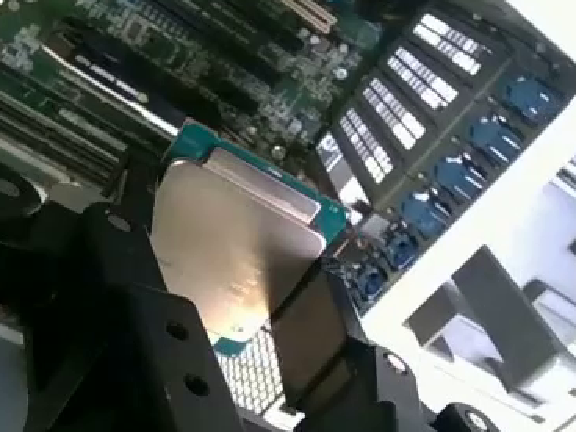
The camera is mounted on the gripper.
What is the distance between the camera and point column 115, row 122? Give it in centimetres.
Roughly 35.7 centimetres

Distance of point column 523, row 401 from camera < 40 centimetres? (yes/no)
No

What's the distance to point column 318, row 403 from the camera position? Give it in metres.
Roughly 0.122 metres

